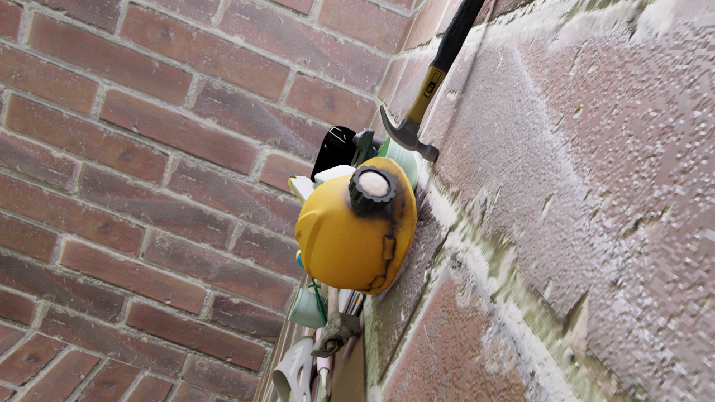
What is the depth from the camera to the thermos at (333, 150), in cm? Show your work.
Edges: (333, 126), (314, 181)
True span parallel to the image plane ≈ 14.4 cm
Span in pixels = √((333 - 314)² + (181 - 126)²) = 58 px
Focal length ≈ 510 px
Distance = focal length × true span / span in pixels = 510 × 14.4 / 58 = 126.6 cm
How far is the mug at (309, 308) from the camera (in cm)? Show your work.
Edges: (311, 283), (311, 328)
True span parallel to the image plane ≈ 11.0 cm
Span in pixels = 328 - 283 = 45 px
Distance = focal length × true span / span in pixels = 510 × 11.0 / 45 = 124.7 cm
